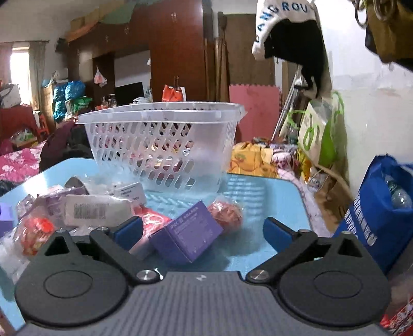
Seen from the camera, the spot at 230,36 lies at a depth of 2.3 metres.
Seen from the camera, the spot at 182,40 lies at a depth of 2.0 metres.
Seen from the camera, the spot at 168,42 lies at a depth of 2.1 metres.
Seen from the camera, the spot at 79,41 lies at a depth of 2.3 metres.
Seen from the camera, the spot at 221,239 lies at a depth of 0.2 metres.
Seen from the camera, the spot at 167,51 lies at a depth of 2.1 metres.
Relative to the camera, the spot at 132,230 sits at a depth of 0.1 metres.
